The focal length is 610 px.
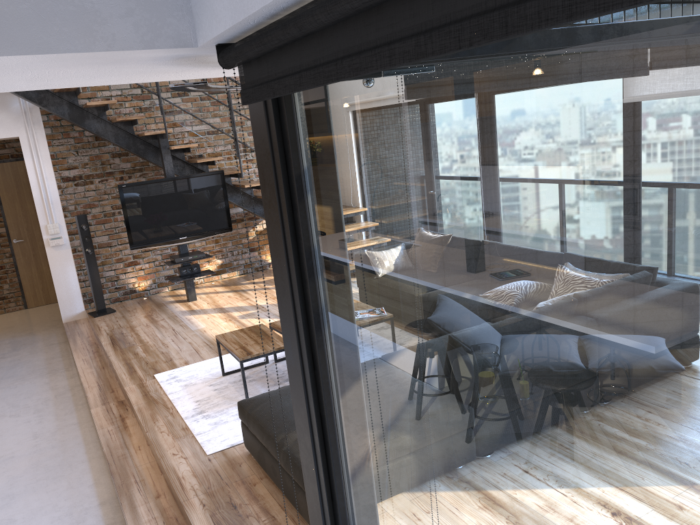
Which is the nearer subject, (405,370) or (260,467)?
(405,370)

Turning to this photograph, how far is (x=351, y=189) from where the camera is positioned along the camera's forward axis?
44.5 inches

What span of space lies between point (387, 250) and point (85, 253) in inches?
268

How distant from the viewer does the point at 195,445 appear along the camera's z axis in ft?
12.7

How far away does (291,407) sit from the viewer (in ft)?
11.1

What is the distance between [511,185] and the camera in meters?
0.76

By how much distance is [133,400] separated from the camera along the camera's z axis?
15.3 feet

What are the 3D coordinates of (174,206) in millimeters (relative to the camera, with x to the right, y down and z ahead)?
(-2013, -755, 6960)

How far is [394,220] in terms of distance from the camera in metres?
1.02

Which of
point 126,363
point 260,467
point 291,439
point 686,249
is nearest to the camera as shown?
point 686,249

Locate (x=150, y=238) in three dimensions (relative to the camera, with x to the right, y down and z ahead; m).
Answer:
(-2.27, -0.38, 6.90)

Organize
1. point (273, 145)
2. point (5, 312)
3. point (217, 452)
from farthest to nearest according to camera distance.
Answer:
point (5, 312), point (217, 452), point (273, 145)

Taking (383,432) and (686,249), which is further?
(383,432)

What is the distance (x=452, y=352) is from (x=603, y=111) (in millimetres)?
452

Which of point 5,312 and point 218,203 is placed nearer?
point 218,203

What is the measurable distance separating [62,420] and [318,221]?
4514 mm

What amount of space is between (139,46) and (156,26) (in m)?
0.05

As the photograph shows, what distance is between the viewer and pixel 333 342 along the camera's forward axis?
135 cm

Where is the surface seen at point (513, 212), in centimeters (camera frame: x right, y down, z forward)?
(21, -8, 77)

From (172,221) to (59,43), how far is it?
608 centimetres

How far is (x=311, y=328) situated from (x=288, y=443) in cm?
182

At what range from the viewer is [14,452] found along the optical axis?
4498 millimetres

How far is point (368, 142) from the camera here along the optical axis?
3.41 ft
